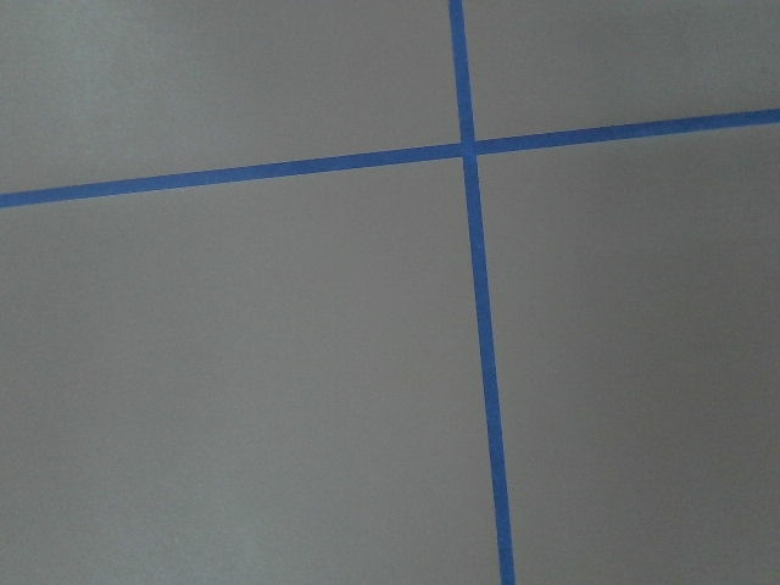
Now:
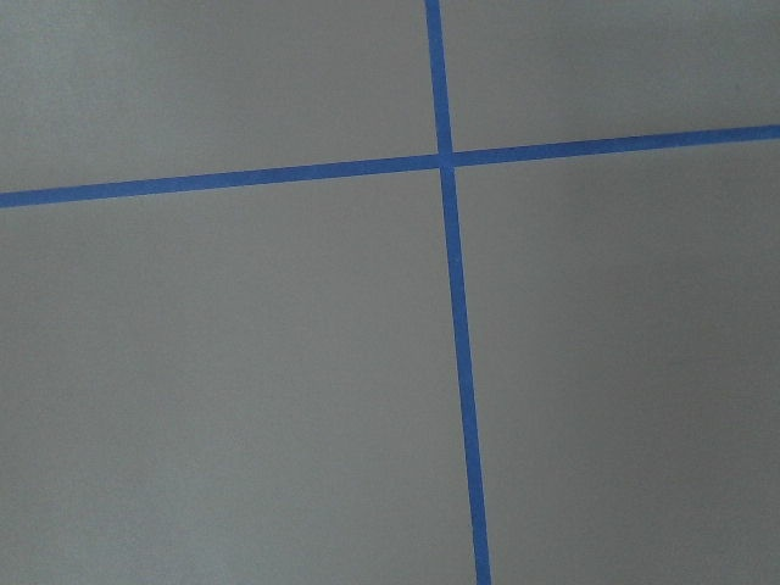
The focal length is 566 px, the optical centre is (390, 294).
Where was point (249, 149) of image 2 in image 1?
[277, 142]
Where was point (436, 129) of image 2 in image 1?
[459, 119]
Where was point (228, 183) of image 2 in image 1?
[257, 175]
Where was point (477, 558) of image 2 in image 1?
[501, 543]
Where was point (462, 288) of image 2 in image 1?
[485, 274]
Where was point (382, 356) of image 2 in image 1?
[406, 342]
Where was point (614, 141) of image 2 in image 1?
[637, 127]
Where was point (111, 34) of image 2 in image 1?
[147, 36]
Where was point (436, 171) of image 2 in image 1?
[459, 159]
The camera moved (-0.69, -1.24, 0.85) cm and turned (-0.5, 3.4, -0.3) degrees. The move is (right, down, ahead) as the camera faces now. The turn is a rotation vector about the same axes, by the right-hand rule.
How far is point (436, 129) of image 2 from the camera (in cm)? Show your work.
In image 1: (459, 119)
Lens distortion: small
With the camera's turn undone = (459, 119) rotated by (0.5, -3.4, 0.3) degrees = (426, 115)
Shift in y = 115 - 129 = -14 px
Pixels from centre = 115 - 294 = -179 px
Depth = (focal length * move down - pixels from centre * move ahead) / shift = (566 * (-1.24) - (-179) * 0.85) / (-14) = (-701.84 - (-152.15)) / (-14) = -549.69 / (-14) = 39.3 cm
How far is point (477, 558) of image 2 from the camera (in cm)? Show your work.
In image 1: (501, 543)
Lens distortion: small
With the camera's turn undone = (501, 543) rotated by (0.5, -3.4, 0.3) degrees = (465, 535)
Shift in y = 535 - 558 = -23 px
Pixels from centre = 535 - 294 = 241 px
Depth = (focal length * move down - pixels from centre * move ahead) / shift = (566 * (-1.24) - 241 * 0.85) / (-23) = (-701.84 - 204.85) / (-23) = -906.69 / (-23) = 39.4 cm
